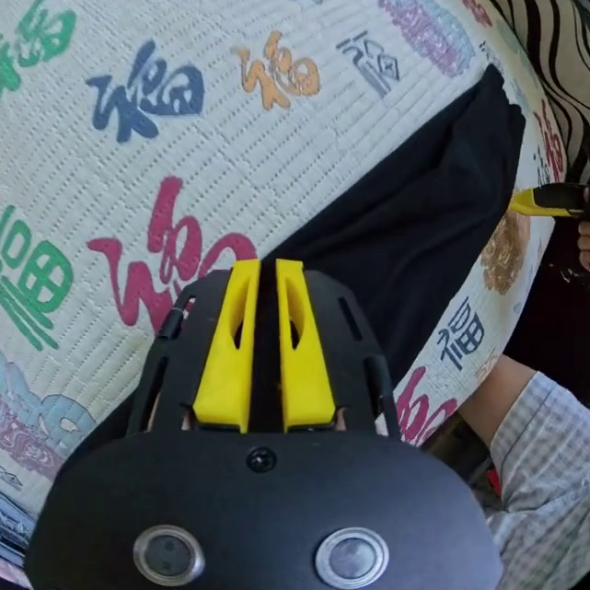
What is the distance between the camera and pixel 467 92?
217mm

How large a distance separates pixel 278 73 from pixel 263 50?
1.00 inches

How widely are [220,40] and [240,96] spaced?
2.21 inches

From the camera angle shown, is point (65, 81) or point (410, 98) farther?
point (410, 98)

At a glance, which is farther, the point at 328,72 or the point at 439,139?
the point at 439,139

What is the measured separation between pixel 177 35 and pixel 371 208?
219 mm

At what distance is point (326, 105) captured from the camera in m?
0.176

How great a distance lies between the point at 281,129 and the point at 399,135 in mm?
120

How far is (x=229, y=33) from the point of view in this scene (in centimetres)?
13.2

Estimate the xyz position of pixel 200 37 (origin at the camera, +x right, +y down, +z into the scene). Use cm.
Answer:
(-7.0, -19.9, 12.6)

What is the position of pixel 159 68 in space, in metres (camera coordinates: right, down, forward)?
(-0.096, -0.162, 0.122)

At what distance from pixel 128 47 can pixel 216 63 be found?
7.6cm

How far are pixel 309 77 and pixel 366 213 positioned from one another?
126mm

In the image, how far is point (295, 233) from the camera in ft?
0.635

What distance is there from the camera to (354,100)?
182 mm

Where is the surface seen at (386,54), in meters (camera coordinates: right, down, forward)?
(0.101, -0.236, 0.179)

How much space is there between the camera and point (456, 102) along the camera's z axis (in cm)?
21.5

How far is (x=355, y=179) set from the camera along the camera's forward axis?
0.658 ft

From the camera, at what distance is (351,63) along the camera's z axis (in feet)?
0.565

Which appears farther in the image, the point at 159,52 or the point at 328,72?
the point at 328,72

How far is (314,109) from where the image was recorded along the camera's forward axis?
0.173 m
